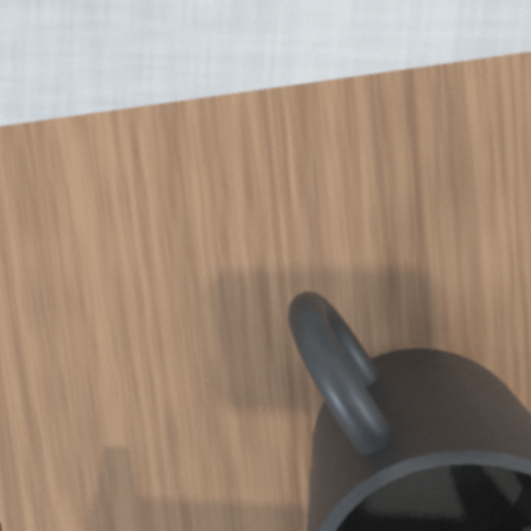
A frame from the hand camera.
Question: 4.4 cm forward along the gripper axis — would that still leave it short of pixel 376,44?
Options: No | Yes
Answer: Yes

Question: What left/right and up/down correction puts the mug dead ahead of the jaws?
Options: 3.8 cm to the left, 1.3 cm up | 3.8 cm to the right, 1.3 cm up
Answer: 3.8 cm to the right, 1.3 cm up

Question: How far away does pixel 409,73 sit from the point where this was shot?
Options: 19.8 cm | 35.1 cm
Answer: 19.8 cm

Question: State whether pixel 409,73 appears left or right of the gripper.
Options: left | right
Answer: right

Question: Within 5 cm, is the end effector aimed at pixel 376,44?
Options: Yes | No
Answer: No

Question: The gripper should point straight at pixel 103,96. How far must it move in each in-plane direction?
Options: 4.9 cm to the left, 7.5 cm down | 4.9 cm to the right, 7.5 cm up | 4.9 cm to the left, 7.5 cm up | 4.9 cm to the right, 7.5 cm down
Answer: 4.9 cm to the left, 7.5 cm up

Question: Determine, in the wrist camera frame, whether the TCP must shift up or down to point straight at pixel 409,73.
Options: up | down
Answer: up

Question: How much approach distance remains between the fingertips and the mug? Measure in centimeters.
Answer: 1.6 cm

